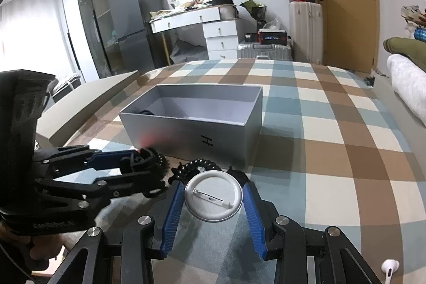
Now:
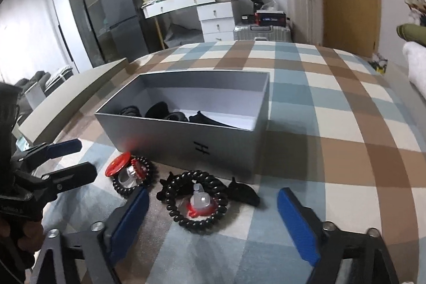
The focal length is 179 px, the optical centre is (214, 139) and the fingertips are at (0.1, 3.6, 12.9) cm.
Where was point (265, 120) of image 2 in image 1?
[259, 126]
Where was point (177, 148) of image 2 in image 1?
[187, 142]
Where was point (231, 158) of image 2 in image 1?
[229, 149]
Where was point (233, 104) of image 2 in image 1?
[233, 112]
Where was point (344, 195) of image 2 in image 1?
[324, 184]
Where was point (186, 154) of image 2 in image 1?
[194, 146]
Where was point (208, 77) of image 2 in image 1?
[212, 90]
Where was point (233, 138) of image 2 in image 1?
[231, 133]
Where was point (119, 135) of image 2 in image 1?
[139, 132]
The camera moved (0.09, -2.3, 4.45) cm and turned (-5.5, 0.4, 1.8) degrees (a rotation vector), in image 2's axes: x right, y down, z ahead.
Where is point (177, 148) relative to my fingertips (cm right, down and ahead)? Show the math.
Same point in image 1: (187, 142)
Lens distortion: small
Corrected for the turn = (187, 142) rotated by (5.5, -0.4, -1.8) degrees = (185, 126)
Disparity in y = 126 − 148 = -22 px
Pixels from centre = 126 − 139 = -13 px
Depth = (focal length × move down − pixels from centre × move ahead) / disparity = (179 × (-2.3) − (-13) × 4.45) / (-22) = (-411.7 − (-57.85)) / (-22) = -353.85 / (-22) = 16.1 cm
Right of the camera = (x − centre x) × depth / focal length = (177 − 214) × 16.1 / 179 = -3.3 cm
Down from the camera = (y − centre y) × depth / focal length = (148 − 139) × 16.1 / 179 = 0.8 cm
From the fingertips = (right, down, depth) − fingertips = (-3.3, 0.8, 16.1) − (0.1, 3.6, 12.9) = (-3.4, -2.8, 3.2) cm
Between the fingers? no
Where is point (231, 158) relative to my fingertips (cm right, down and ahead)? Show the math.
Same point in image 1: (229, 149)
Lens distortion: small
Corrected for the turn = (229, 149) rotated by (5.5, -0.4, -1.8) degrees = (228, 131)
Disparity in y = 131 − 158 = -27 px
Pixels from centre = 131 − 139 = -8 px
Depth = (focal length × move down − pixels from centre × move ahead) / disparity = (179 × (-2.3) − (-8) × 4.45) / (-27) = (-411.7 − (-35.6)) / (-27) = -376.1 / (-27) = 13.9 cm
Right of the camera = (x − centre x) × depth / focal length = (231 − 214) × 13.9 / 179 = 1.3 cm
Down from the camera = (y − centre y) × depth / focal length = (158 − 139) × 13.9 / 179 = 1.5 cm
From the fingertips = (right, down, depth) − fingertips = (1.3, 1.5, 13.9) − (0.1, 3.6, 12.9) = (1.2, -2.1, 1.0) cm
Between the fingers? no
